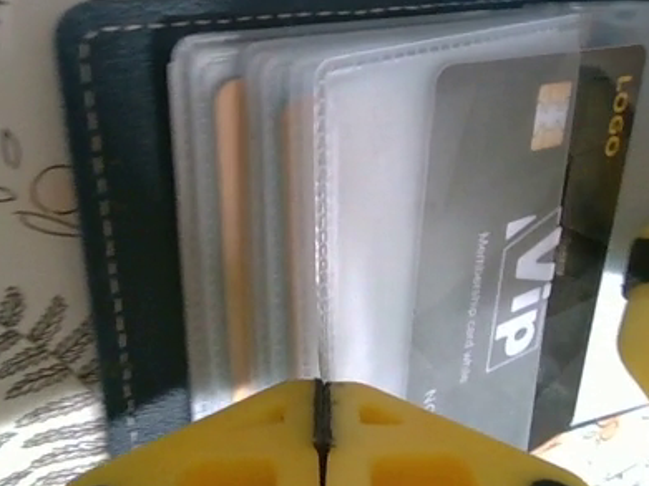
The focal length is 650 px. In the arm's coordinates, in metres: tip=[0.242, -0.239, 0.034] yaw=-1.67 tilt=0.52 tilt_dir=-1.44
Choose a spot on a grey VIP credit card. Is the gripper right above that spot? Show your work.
Grey VIP credit card: at (505, 110)
Spot straight below the gripper: (259, 340)
Gap right in the picture ≈ 0.036 m
Gap up in the picture ≈ 0.040 m
Picture right, in the arm's axes = (cos(yaw), sin(yaw)) = (cos(-1.67), sin(-1.67)) = (-0.099, -0.995)
Picture up, in the arm's axes = (-sin(yaw), cos(yaw)) = (0.995, -0.099)
Move = gap right × picture right + gap up × picture up = 0.036 × (-0.099, -0.995) + 0.040 × (0.995, -0.099) = (0.036, -0.040) m
Goal = tip + move = (0.242, -0.239) + (0.036, -0.040) = (0.278, -0.279) m
Length of the move = √(0.036² + (-0.040)²) = 0.054 m
Lined up (within 0.02 m)? 0.054 ≥ 0.02, so no
